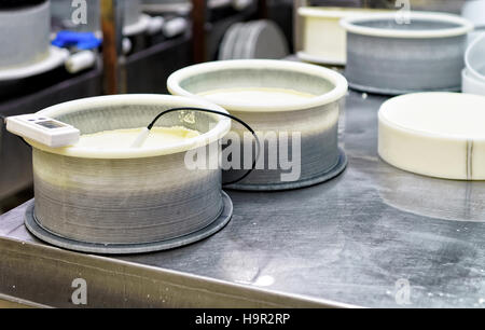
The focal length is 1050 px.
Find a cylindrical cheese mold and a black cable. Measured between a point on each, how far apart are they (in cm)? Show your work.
Cylindrical cheese mold: pixel (127, 173), depth ≈ 144.0 cm
Black cable: pixel (226, 115), depth ≈ 156.4 cm
Gap across the image ≈ 15.8 cm
Depth gap = 156.4 - 144.0 = 12.4 cm
Distance = √(gap across the image² + depth gap²) = √(15.8² + 12.4²) = 20.1 cm
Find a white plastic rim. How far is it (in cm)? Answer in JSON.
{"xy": [136, 100], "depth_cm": 165.0}
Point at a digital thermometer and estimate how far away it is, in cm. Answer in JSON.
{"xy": [43, 129], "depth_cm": 144.1}
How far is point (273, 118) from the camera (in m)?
1.655
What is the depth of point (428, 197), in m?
1.687
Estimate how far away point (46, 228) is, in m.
1.518
